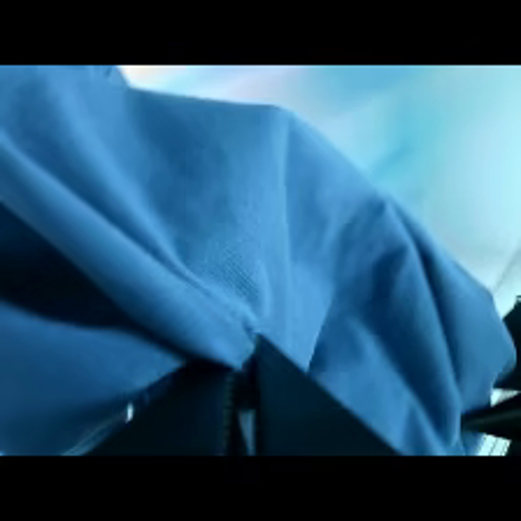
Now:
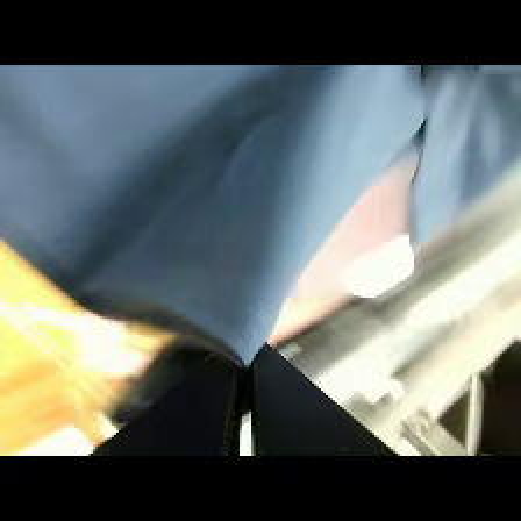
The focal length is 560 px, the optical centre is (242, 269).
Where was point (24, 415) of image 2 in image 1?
out of view
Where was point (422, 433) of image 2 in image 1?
out of view
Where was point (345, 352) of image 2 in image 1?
out of view
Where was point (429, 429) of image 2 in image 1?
out of view
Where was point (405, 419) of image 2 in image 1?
out of view
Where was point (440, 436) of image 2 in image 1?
out of view
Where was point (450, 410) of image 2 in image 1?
out of view
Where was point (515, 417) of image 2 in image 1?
out of view
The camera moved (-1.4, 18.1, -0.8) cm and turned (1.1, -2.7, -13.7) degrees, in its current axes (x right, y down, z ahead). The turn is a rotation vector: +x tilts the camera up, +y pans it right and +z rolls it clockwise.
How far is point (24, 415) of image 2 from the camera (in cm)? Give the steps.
In image 1: out of view, so can't triangulate
Depth: about 27.5 cm
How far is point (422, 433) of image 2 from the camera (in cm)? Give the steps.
In image 1: out of view, so can't triangulate
Depth: about 49.0 cm
